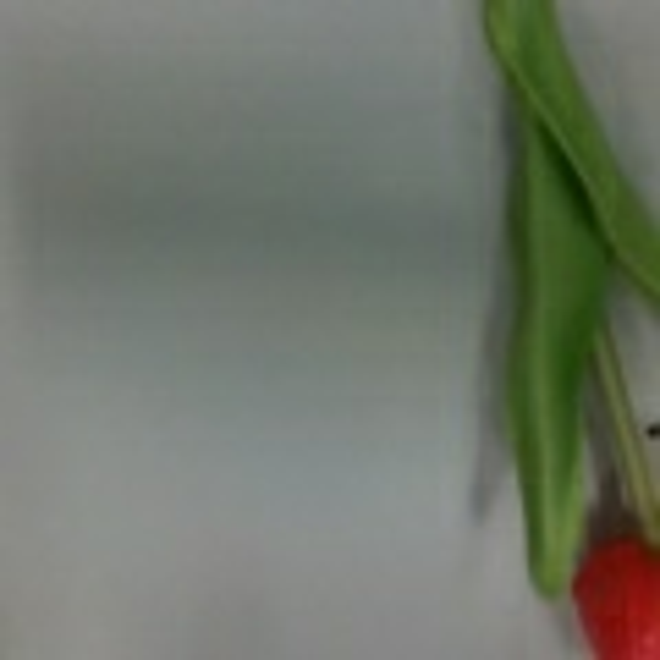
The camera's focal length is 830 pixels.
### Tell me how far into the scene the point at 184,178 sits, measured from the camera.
It's about 5.9 inches away.

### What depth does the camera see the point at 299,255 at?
The depth is 6.2 inches.

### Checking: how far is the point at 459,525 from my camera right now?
Around 7.3 inches.

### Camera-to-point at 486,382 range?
Looks like 6.6 inches.

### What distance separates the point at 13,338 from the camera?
Roughly 6.5 inches.

